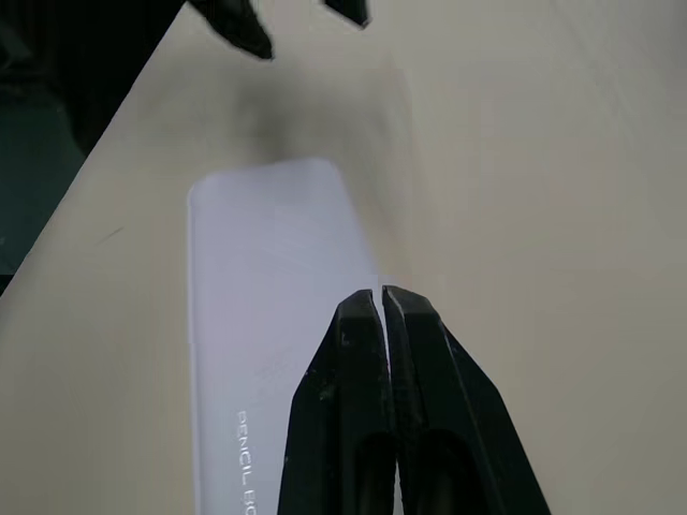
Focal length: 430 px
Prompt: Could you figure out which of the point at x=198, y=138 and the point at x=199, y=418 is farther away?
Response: The point at x=198, y=138

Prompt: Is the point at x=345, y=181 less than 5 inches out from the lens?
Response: No

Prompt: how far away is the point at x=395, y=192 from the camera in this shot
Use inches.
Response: 10.3 inches

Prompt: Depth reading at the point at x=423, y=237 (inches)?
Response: 9.4 inches

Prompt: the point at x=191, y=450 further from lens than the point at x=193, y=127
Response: No

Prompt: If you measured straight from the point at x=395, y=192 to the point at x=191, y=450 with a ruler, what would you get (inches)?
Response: 7.0 inches

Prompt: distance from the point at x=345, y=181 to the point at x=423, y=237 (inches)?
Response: 2.5 inches

